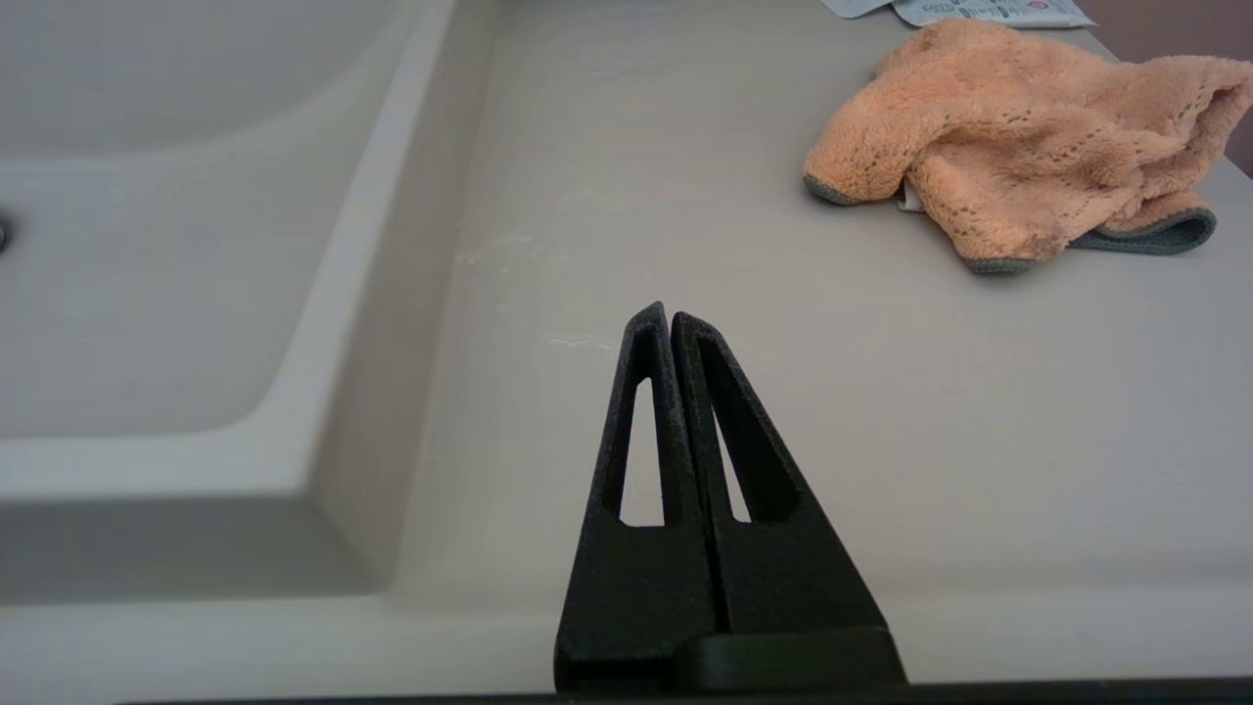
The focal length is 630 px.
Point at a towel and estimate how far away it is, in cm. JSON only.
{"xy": [1017, 146], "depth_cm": 25.7}
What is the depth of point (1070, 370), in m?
0.227
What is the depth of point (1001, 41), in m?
0.289
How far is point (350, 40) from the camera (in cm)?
32.2
